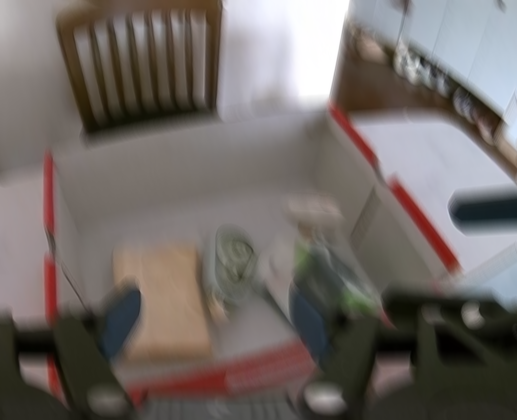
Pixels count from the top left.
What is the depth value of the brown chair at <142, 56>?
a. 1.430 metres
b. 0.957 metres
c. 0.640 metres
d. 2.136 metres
b. 0.957 metres
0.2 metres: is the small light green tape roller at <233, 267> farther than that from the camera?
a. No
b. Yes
b. Yes
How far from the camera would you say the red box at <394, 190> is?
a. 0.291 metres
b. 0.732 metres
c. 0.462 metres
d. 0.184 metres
a. 0.291 metres
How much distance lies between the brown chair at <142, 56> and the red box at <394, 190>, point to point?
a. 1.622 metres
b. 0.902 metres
b. 0.902 metres
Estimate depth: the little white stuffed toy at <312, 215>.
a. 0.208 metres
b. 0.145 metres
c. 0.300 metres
c. 0.300 metres
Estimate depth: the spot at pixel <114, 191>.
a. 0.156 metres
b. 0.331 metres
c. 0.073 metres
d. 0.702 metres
b. 0.331 metres
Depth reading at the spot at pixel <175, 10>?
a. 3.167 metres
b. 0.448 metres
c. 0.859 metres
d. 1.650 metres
c. 0.859 metres
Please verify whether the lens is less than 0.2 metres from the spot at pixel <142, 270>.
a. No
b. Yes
a. No
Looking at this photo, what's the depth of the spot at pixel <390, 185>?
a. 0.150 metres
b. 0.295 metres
b. 0.295 metres
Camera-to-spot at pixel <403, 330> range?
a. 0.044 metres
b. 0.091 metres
b. 0.091 metres
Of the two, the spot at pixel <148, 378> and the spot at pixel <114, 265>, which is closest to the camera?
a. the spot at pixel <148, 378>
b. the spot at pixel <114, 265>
a. the spot at pixel <148, 378>
